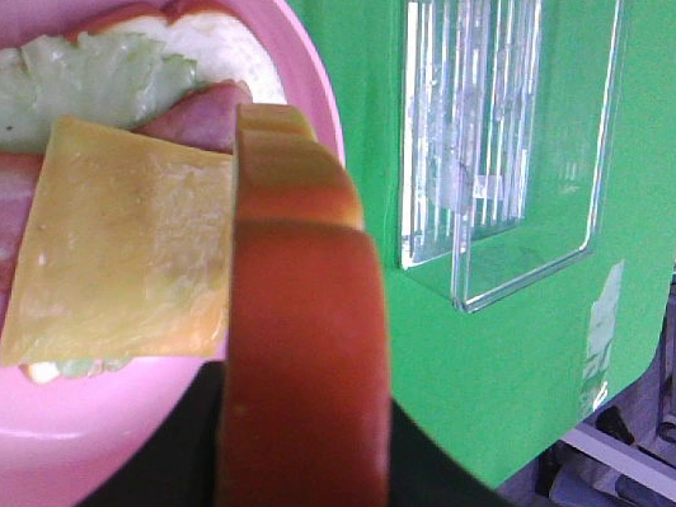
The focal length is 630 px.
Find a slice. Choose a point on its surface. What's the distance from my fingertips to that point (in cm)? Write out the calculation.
Where the fingertips would meet: at (277, 403), depth ≈ 12.1 cm
Slice: at (123, 267), depth ≈ 21.8 cm
Ahead = object depth - fingertip depth = 21.8 - 12.1 = 9.7 cm
Right of the fingertips ≈ -5.4 cm
Down from the fingertips ≈ -2.2 cm
Distance = sqrt(ahead^2 + right^2 + down^2) = sqrt(9.7^2 + (-5.4)^2 + (-2.2)^2) = 11.3 cm
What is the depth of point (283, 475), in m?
0.068
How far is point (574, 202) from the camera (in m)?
0.406
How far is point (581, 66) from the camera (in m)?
0.388
